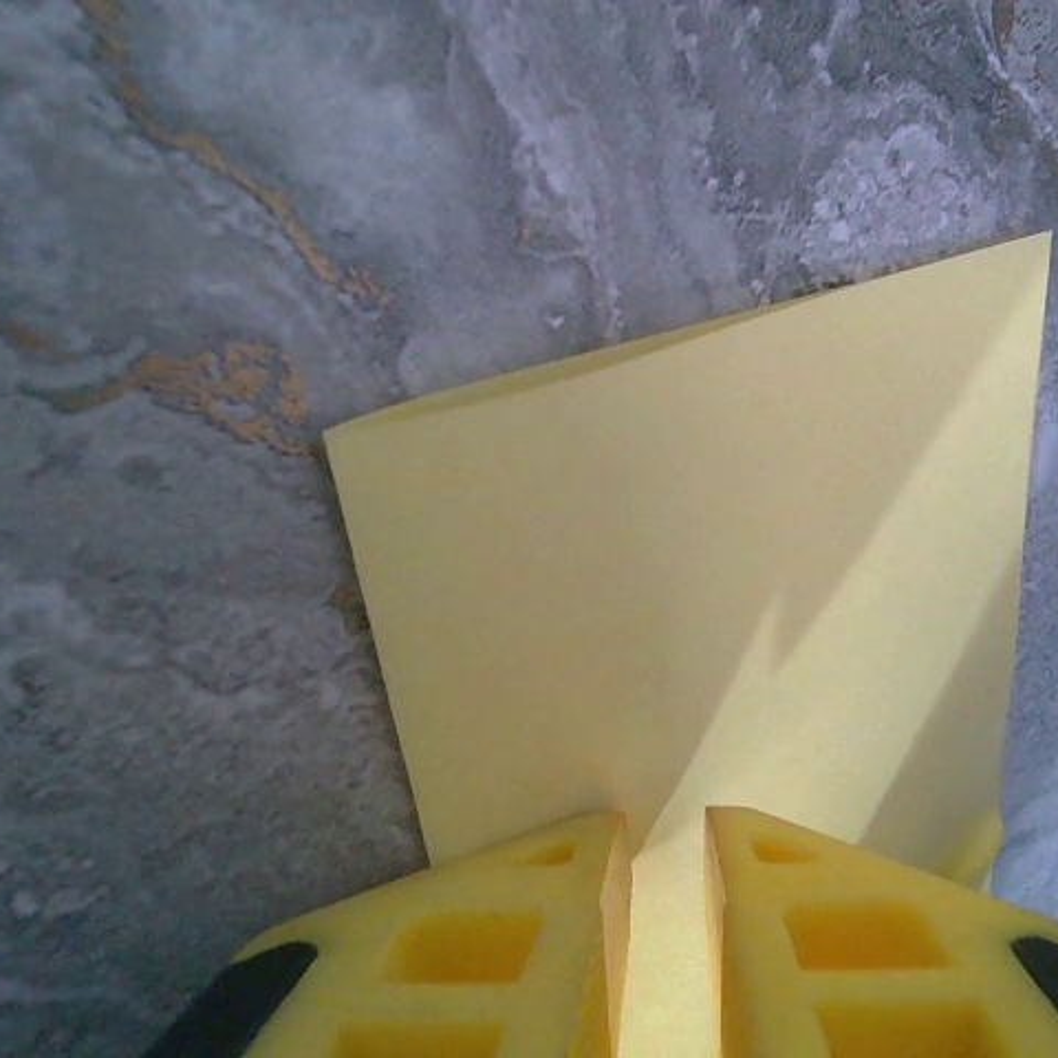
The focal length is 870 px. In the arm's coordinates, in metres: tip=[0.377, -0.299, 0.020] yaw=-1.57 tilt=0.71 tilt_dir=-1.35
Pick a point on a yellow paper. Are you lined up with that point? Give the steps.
Yellow paper: at (686, 571)
Spot straight below the gripper: (642, 843)
Gap right in the picture ≈ 0.005 m
Gap up in the picture ≈ 0.031 m
Picture right, in the arm's axes = (cos(yaw), sin(yaw)) = (cos(-1.57), sin(-1.57)) = (0.001, -1.000)
Picture up, in the arm's axes = (-sin(yaw), cos(yaw)) = (1.000, 0.001)
Move = gap right * picture right + gap up * picture up = 0.005 * (0.001, -1.000) + 0.031 * (1.000, 0.001) = (0.031, -0.005) m
Goal = tip + move = (0.377, -0.299) + (0.031, -0.005) = (0.408, -0.304) m
Length of the move = sqrt(0.031^2 + (-0.005)^2) = 0.031 m
Lined up (within 0.02 m)? 0.031 >= 0.02, so no
